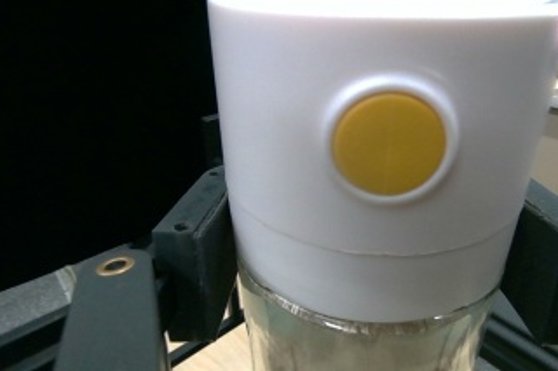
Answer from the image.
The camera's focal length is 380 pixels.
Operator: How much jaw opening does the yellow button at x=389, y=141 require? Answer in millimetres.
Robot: I'd put it at 15mm.
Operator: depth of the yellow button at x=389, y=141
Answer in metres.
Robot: Looks like 0.050m.
